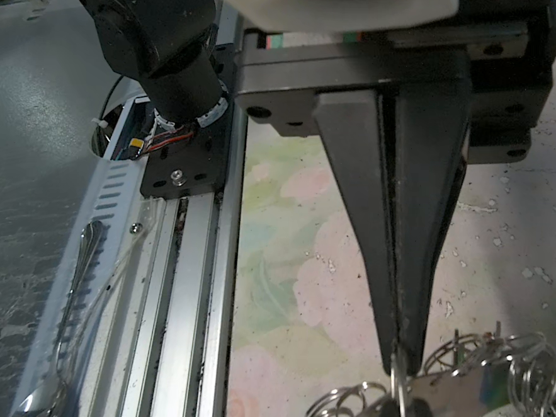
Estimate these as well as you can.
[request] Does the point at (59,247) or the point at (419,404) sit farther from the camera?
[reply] point at (59,247)
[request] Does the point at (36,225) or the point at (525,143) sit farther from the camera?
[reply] point at (36,225)
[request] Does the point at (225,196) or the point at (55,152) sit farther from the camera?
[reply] point at (55,152)
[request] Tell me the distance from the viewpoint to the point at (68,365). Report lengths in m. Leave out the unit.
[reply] 0.346
